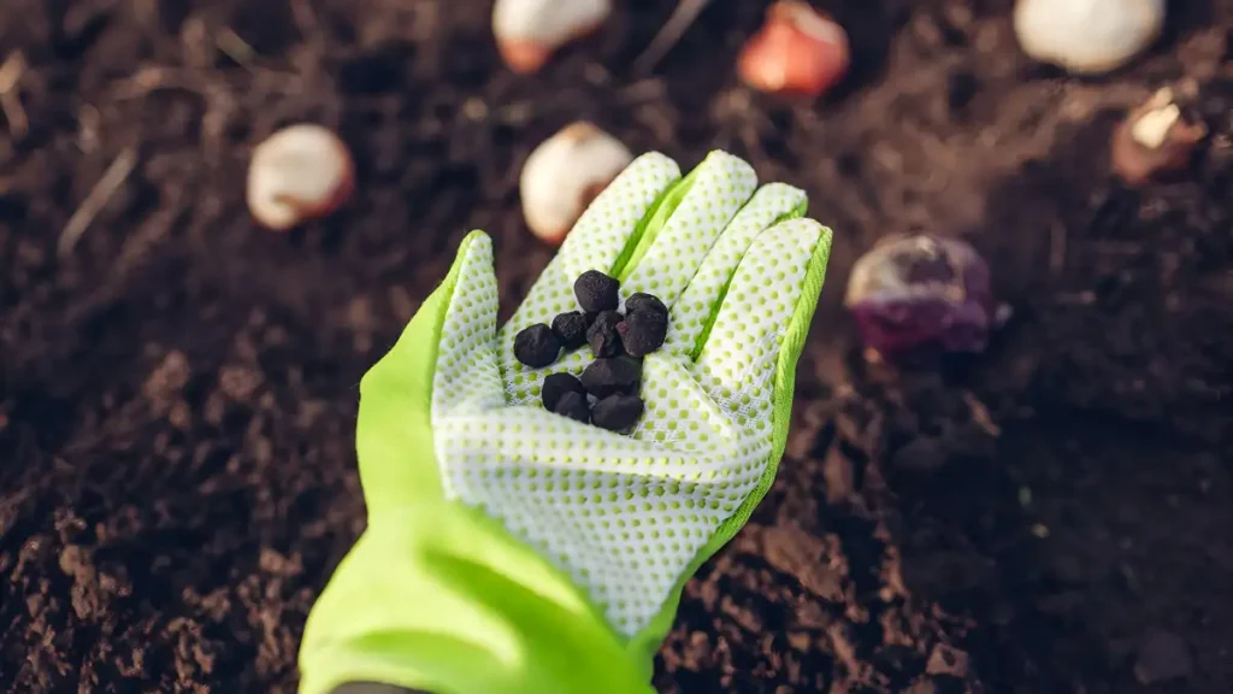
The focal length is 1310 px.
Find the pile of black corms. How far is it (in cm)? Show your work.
Position in the image: (607, 350)
Opposite edges: (571, 417), (619, 282)
Apparent size = √((619 − 571)² + (417 − 282)²) = 143 px
True size ≈ 4.5 cm
Distance from the camera = focal length × true size ÷ apparent size = 1310 × 4.5 ÷ 143 = 41.2 cm
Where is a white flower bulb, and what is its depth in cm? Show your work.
Position in the image: (568, 177)
Opposite edges: (527, 227), (606, 133)
Apparent size = √((606 − 527)² + (227 − 133)²) = 123 px
True size ≈ 5.0 cm
Distance from the camera = focal length × true size ÷ apparent size = 1310 × 5.0 ÷ 123 = 53.3 cm
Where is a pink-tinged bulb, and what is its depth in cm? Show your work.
Position in the image: (921, 296)
Opposite edges: (848, 294), (992, 300)
Apparent size = √((992 − 848)² + (300 − 294)²) = 144 px
True size ≈ 5.7 cm
Distance from the camera = focal length × true size ÷ apparent size = 1310 × 5.7 ÷ 144 = 51.9 cm
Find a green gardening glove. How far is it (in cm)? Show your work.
Position in the image: (555, 489)
Opposite edges: (325, 693), (788, 189)
Apparent size = √((788 − 325)² + (693 − 189)²) = 684 px
True size ≈ 20.4 cm
Distance from the camera = focal length × true size ÷ apparent size = 1310 × 20.4 ÷ 684 = 39.1 cm
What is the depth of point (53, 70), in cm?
61.8
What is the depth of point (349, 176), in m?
0.568
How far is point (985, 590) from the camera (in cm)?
47.0
